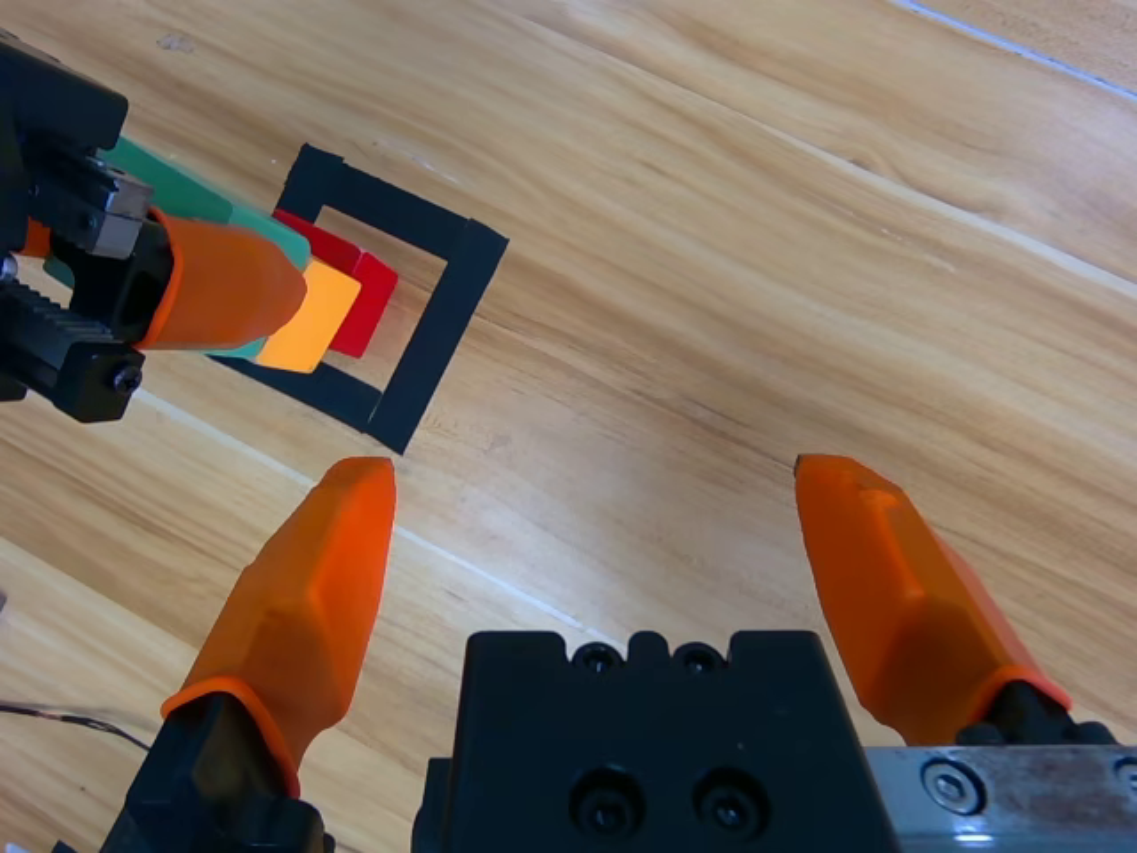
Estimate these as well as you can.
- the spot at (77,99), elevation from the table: 7 in
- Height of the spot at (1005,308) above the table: 0 in
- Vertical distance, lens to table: 11 in
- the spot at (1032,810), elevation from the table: 8 in
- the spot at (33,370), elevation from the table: 7 in
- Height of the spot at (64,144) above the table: 7 in
